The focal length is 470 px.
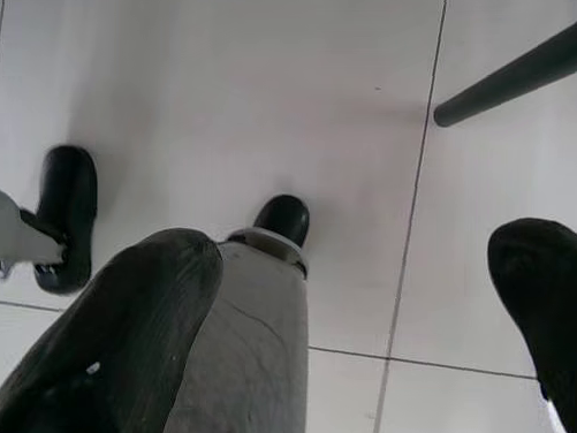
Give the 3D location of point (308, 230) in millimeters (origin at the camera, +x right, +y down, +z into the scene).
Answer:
(25, 17, 598)

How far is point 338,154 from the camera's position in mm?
605

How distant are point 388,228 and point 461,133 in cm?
16.0

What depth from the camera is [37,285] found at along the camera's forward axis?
2.137 ft

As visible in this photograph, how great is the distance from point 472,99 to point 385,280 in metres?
0.267

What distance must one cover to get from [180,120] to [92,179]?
0.135m

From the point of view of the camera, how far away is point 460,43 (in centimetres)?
59.0

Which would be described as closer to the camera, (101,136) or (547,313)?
(547,313)

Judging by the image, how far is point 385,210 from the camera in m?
0.610

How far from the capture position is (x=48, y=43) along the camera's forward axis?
0.608m

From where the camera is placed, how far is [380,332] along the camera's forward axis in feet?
2.053

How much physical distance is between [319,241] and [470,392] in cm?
29.6

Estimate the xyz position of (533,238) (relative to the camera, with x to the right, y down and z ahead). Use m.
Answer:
(0.047, 0.004, 0.087)

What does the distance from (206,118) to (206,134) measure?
0.069ft

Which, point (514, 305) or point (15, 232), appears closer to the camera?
point (514, 305)

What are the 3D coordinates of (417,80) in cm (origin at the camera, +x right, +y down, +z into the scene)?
(17.1, -18.2, 60.0)

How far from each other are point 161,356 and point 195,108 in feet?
1.860

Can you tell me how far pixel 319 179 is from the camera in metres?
0.607

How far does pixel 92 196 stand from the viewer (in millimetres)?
610

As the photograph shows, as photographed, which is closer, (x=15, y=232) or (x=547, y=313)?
(x=547, y=313)

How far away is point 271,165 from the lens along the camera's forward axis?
60.8 cm
